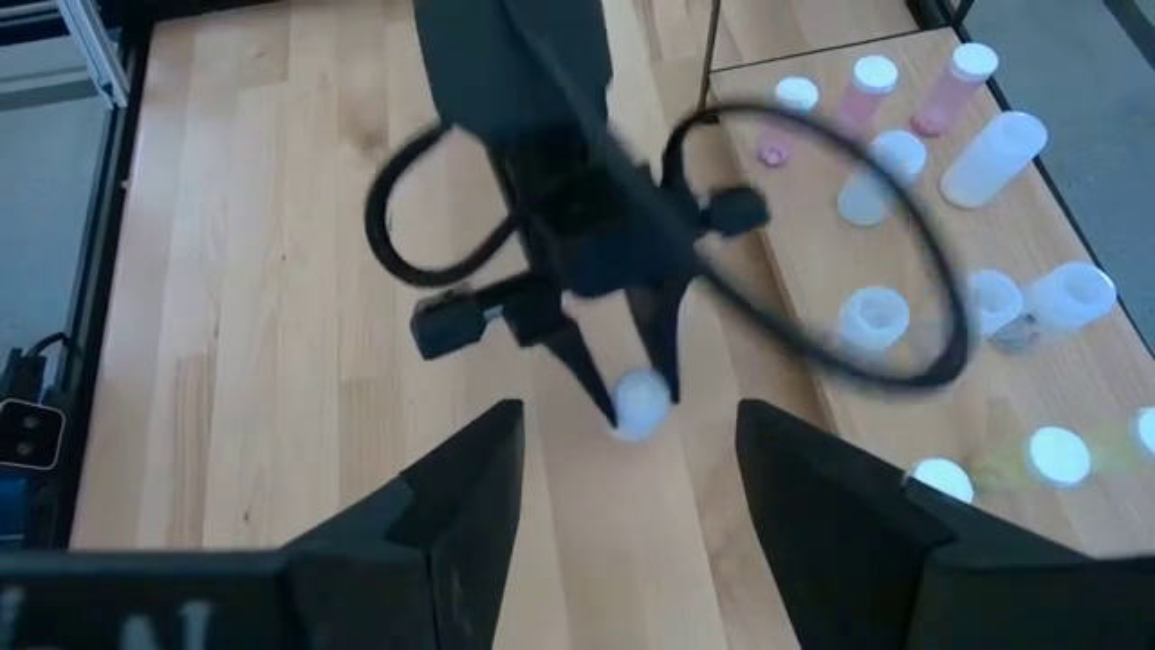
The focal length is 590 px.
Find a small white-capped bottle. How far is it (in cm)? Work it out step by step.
Position in the image: (1072, 295)
Edges: (1035, 281), (1064, 335)
Size in pixels = √((1064 - 1035)² + (335 - 281)²) = 61 px
True size ≈ 3.3 cm
Distance = focal length · true size / size in pixels = 590 · 3.3 / 61 = 31.9 cm
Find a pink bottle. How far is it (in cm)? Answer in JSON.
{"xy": [971, 65], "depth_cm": 36.6}
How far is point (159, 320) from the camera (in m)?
0.461
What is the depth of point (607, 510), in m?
0.383
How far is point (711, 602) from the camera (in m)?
0.357
